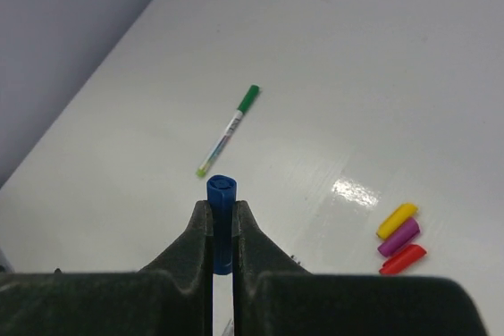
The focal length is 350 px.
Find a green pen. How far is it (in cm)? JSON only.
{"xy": [253, 92], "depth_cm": 46.5}
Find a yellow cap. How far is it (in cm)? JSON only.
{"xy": [406, 210], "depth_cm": 31.6}
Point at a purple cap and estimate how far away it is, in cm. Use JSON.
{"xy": [408, 231], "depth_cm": 30.7}
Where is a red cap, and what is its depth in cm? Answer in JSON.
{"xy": [412, 253], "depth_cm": 29.8}
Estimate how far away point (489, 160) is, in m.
0.313
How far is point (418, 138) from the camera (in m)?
0.350
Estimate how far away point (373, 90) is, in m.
0.397
